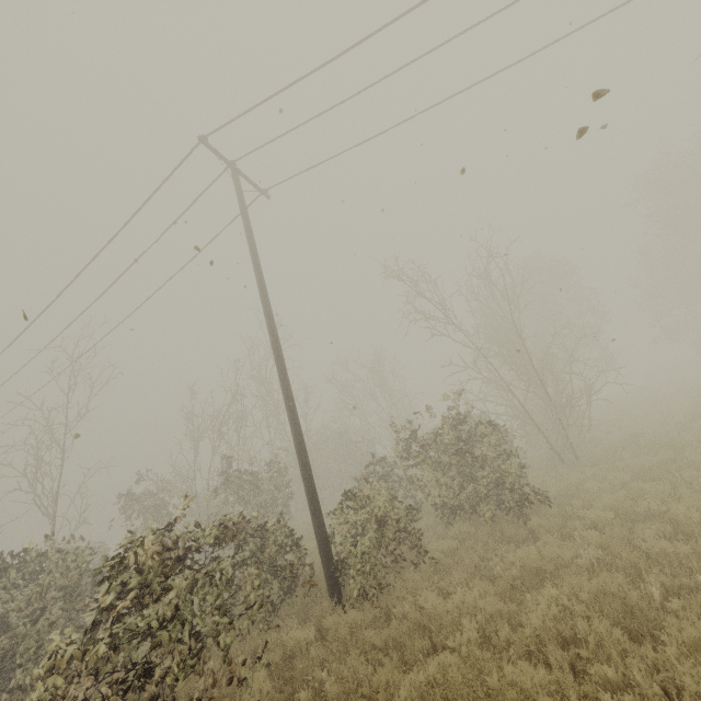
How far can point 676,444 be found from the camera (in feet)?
35.8

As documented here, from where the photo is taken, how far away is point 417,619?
18.2 feet

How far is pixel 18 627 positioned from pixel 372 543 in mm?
7346

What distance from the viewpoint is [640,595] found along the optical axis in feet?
15.8

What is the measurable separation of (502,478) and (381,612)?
4.77 meters

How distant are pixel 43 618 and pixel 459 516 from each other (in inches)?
391

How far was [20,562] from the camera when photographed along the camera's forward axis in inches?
330

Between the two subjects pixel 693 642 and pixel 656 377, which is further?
pixel 656 377

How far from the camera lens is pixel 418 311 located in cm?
1575

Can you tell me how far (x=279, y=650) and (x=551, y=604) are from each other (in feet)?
15.0

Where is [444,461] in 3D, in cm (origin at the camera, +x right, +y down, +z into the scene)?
(273, 324, 1023)

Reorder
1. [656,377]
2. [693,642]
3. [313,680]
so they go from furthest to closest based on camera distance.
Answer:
[656,377]
[313,680]
[693,642]

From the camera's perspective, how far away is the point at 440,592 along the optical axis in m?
6.94

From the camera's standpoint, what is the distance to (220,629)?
4.75 m

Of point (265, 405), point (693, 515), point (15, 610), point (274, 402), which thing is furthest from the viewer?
point (274, 402)

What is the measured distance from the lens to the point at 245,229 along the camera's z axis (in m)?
9.99

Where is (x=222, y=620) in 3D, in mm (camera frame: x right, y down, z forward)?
(-1732, 3665, 4758)

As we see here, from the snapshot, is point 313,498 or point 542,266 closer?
point 313,498

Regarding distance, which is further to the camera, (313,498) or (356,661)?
(313,498)

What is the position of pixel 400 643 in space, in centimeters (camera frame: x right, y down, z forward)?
(76, 450, 538)

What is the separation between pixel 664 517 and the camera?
7105 mm

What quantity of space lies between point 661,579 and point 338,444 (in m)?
22.0

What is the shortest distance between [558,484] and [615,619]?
7.33 meters
